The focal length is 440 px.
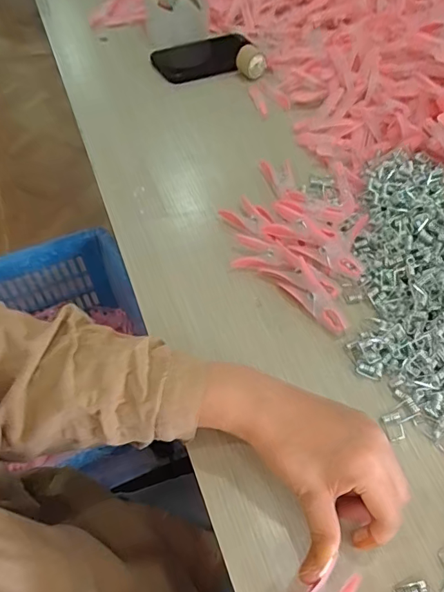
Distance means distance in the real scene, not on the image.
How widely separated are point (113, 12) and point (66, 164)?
0.880m

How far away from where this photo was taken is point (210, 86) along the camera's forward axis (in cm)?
68.0

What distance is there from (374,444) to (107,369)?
175mm

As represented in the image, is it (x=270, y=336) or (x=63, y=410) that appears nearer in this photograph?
(x=63, y=410)

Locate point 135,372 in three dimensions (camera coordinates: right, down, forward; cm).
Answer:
(-5.6, 5.2, 29.3)

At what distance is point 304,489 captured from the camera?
26.0 centimetres

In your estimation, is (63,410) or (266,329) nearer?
(63,410)

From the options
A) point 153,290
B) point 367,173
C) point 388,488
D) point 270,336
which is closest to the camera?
point 388,488

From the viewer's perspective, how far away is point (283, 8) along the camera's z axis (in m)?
0.804

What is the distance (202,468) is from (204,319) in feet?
0.479

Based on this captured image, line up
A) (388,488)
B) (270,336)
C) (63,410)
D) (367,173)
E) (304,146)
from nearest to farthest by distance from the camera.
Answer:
(388,488) < (63,410) < (270,336) < (367,173) < (304,146)

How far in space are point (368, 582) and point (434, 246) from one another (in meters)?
0.300

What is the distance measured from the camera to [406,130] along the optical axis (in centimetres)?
51.3

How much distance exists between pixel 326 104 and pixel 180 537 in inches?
21.56

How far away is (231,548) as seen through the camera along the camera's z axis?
27.8 cm

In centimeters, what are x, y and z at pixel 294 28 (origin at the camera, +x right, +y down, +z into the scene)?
(12.1, -41.5, 76.1)

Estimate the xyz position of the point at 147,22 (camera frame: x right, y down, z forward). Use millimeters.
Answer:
(-106, -403, 752)

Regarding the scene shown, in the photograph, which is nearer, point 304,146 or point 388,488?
point 388,488

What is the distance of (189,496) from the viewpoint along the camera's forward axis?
0.477m

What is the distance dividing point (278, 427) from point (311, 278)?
0.181 meters

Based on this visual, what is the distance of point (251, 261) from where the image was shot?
1.441ft

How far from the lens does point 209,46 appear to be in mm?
719

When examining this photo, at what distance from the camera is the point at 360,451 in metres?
0.245
